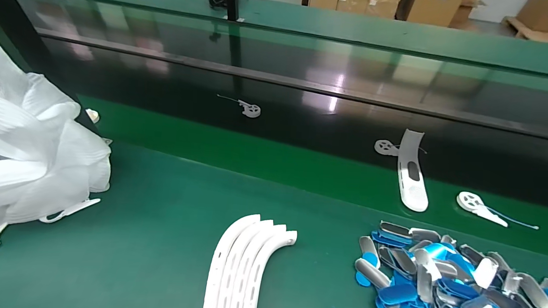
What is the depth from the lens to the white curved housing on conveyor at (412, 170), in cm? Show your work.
Opposite edges: (409, 129), (414, 211)
True size across the view ~ 18.6 cm
Apparent size = sqrt((414 - 409)**2 + (211 - 129)**2) = 82 px
Focal length ~ 240 px
Depth = focal length * true size / apparent size = 240 * 18.6 / 82 = 54.4 cm
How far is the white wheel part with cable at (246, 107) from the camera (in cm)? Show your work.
Opposite edges: (217, 95), (260, 109)
True size across the view ~ 13.8 cm
Apparent size = sqrt((260 - 217)**2 + (109 - 95)**2) = 45 px
Depth = focal length * true size / apparent size = 240 * 13.8 / 45 = 73.6 cm
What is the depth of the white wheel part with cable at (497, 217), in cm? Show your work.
Opposite edges: (460, 192), (536, 229)
True size across the view ~ 17.6 cm
Apparent size = sqrt((536 - 460)**2 + (229 - 192)**2) = 85 px
Depth = focal length * true size / apparent size = 240 * 17.6 / 85 = 49.7 cm
